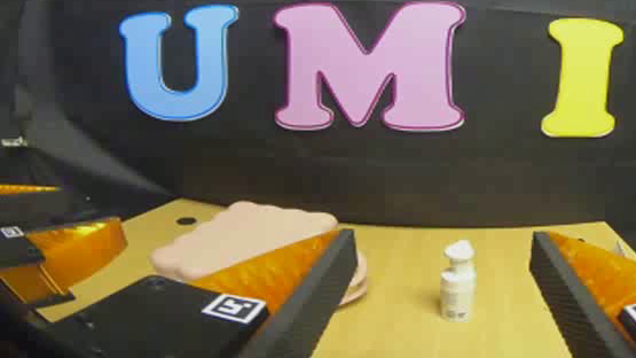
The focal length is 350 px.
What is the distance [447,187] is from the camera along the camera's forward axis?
25.87 inches

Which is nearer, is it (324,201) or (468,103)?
(468,103)

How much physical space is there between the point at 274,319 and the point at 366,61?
584mm

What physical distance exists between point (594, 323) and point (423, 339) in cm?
42.3

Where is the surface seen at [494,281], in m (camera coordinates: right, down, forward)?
(0.279, 0.212, 0.514)

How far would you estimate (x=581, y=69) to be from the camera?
463 mm

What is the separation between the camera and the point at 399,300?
20.40 inches

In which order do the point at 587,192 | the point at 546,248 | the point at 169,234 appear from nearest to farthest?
the point at 546,248, the point at 587,192, the point at 169,234

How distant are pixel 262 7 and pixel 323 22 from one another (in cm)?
14.5

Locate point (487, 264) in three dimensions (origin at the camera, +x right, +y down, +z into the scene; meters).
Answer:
(0.289, 0.187, 0.559)

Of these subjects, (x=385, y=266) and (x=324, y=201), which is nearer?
(x=385, y=266)

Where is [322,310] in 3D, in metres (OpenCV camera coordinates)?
(-0.003, 0.052, 0.114)

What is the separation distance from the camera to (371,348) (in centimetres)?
41.8

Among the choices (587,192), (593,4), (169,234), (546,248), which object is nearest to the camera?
(546,248)

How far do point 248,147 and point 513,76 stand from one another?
0.574 meters

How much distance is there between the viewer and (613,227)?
574mm

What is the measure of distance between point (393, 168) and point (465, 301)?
0.346 meters

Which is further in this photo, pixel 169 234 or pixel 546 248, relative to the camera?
pixel 169 234

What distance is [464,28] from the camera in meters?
0.508

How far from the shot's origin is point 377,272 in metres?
0.593

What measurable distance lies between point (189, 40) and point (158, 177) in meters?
0.429

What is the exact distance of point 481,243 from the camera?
2.040ft

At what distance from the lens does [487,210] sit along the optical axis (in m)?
0.654
